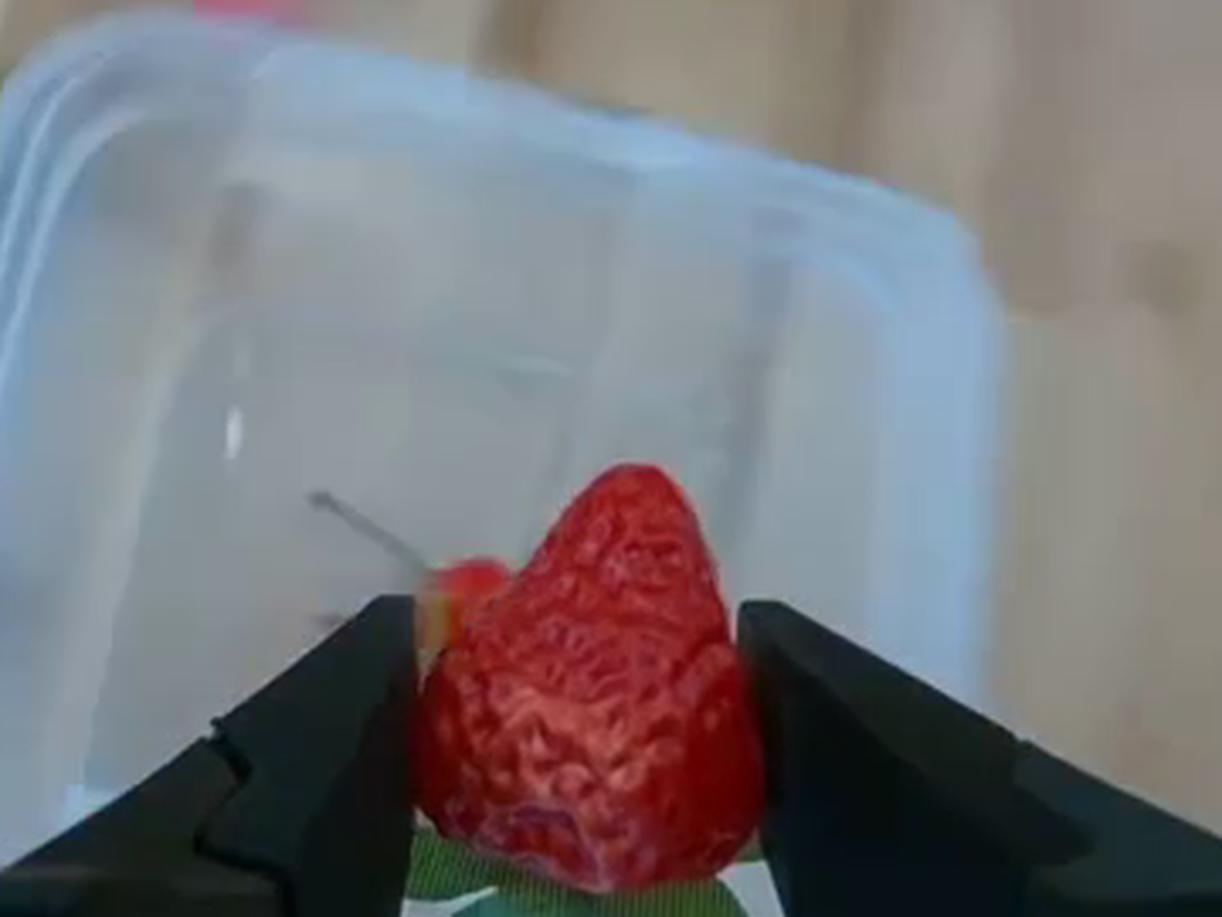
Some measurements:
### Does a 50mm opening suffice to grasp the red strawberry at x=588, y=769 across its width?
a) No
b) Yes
b

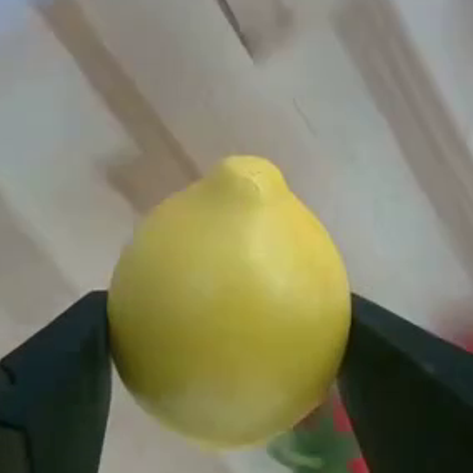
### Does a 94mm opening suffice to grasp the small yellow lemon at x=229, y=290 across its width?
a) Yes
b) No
a

